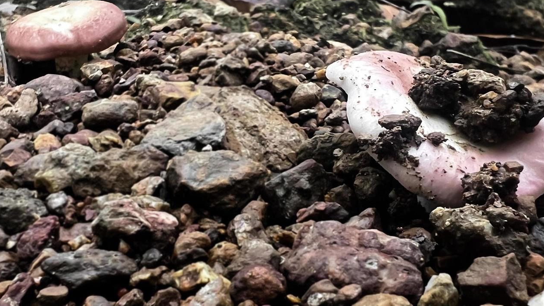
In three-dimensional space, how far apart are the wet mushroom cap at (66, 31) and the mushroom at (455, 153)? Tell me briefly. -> Estimated: 17.9 centimeters.
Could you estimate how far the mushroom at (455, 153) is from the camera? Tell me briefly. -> Depth: 33.1 centimeters.
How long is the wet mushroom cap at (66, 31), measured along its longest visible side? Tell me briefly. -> It measures roughly 5.5 centimeters.
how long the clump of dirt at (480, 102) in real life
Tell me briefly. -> Roughly 5.3 centimeters.
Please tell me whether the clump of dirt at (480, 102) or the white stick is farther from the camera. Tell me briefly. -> The white stick, by depth.
